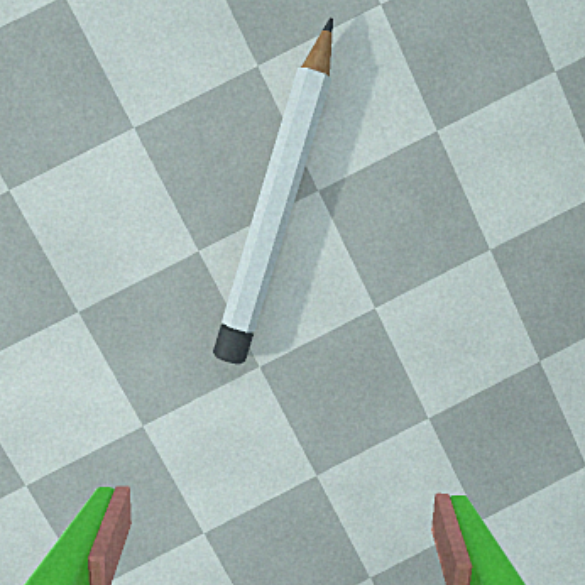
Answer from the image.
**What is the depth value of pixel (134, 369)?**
9.3 in.

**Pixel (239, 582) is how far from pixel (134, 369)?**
3.0 in.

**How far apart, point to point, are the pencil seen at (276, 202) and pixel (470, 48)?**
2.9 in.

